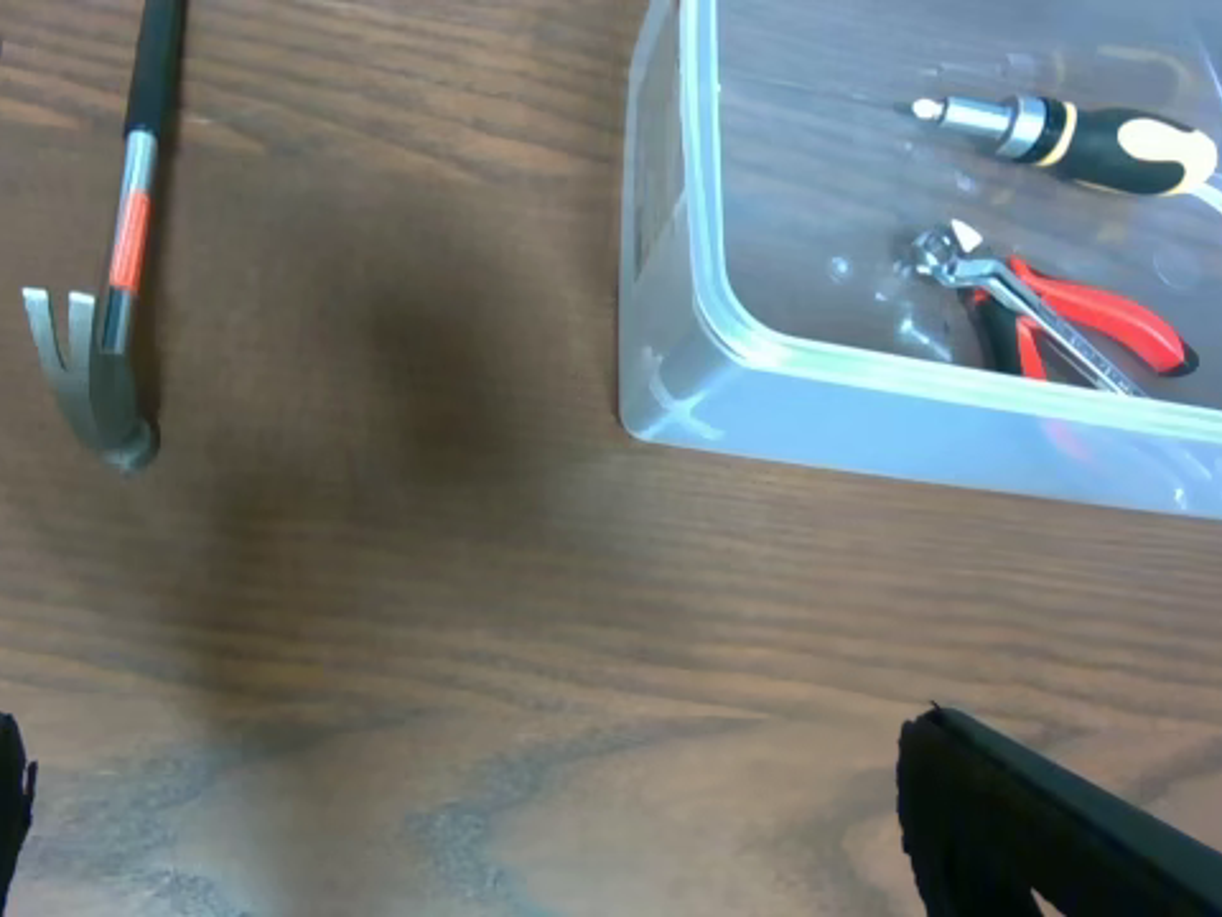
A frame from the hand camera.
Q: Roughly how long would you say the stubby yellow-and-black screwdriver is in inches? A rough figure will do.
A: 5
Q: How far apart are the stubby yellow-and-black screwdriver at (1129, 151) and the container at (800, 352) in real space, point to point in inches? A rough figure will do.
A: 10
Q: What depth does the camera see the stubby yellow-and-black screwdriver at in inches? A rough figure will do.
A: 13
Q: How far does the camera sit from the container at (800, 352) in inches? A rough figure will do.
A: 7
